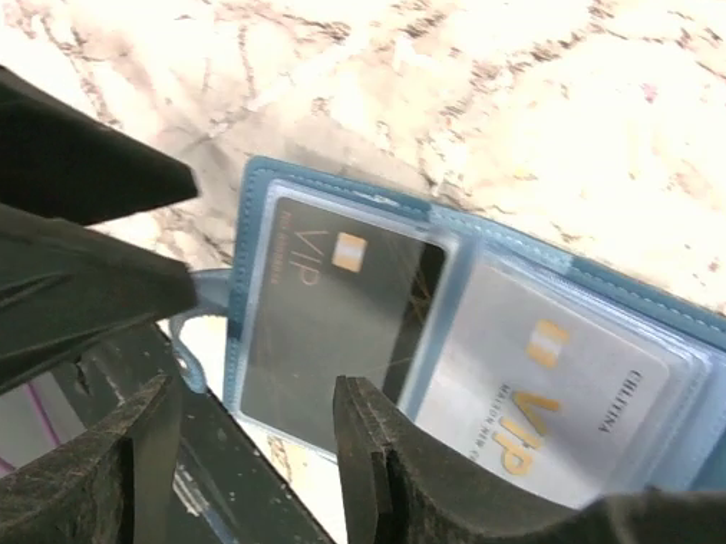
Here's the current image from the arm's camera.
To approach the thin credit card seen at (550, 385) from the side facing the black VIP credit card seen at (352, 274), do I come in from the right or left, in the camera view?
a: right
b: left
-> b
Suppose the image is cut in two down the middle and only the right piece is saved. Is the thin credit card seen at (550, 385) in the saved piece?
a: no
b: yes
-> b
Tearing strips off a print of this image starting at its top, which of the thin credit card seen at (550, 385) or the black VIP credit card seen at (352, 274) is torn away first?
a: the thin credit card
b: the black VIP credit card
-> b
